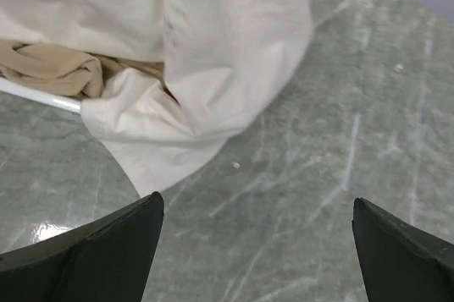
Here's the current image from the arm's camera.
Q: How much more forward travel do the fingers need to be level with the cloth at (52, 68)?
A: Around 131 millimetres.
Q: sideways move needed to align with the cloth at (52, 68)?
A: Left by 162 millimetres.
